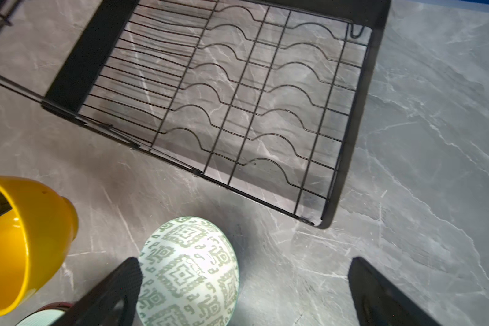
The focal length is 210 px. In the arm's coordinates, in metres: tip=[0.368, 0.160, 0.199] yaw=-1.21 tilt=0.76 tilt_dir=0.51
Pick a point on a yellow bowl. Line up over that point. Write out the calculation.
Yellow bowl: pixel (15, 252)
Going straight down, the gripper lands at: (266, 233)
Error right in the image ~ -0.251 m
Error up in the image ~ -0.011 m
Image right, in the arm's axes = (cos(yaw), sin(yaw)) = (cos(-1.21), sin(-1.21)) = (0.353, -0.936)
Image up, in the arm's axes = (-sin(yaw), cos(yaw)) = (0.936, 0.353)
Move = error right * image right + error up * image up = -0.251 * (0.353, -0.936) + (-0.011) * (0.936, 0.353) = (-0.099, 0.231) m
Target = tip + move = (0.368, 0.160) + (-0.099, 0.231) = (0.269, 0.391) m
Distance to move = sqrt((-0.099)**2 + 0.231**2) = 0.251 m
Lined up before moving (within 0.02 m)? 0.251 >= 0.02, so no
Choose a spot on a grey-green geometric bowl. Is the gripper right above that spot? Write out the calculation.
Grey-green geometric bowl: pixel (188, 297)
Going straight down, the gripper lands at: (266, 233)
Error right in the image ~ -0.096 m
Error up in the image ~ -0.068 m
Image right, in the arm's axes = (cos(yaw), sin(yaw)) = (cos(-1.21), sin(-1.21)) = (0.353, -0.936)
Image up, in the arm's axes = (-sin(yaw), cos(yaw)) = (0.936, 0.353)
Move = error right * image right + error up * image up = -0.096 * (0.353, -0.936) + (-0.068) * (0.936, 0.353) = (-0.098, 0.066) m
Target = tip + move = (0.368, 0.160) + (-0.098, 0.066) = (0.270, 0.226) m
Distance to move = sqrt((-0.098)**2 + 0.066**2) = 0.118 m
Lined up (within 0.02 m)? 0.118 >= 0.02, so no
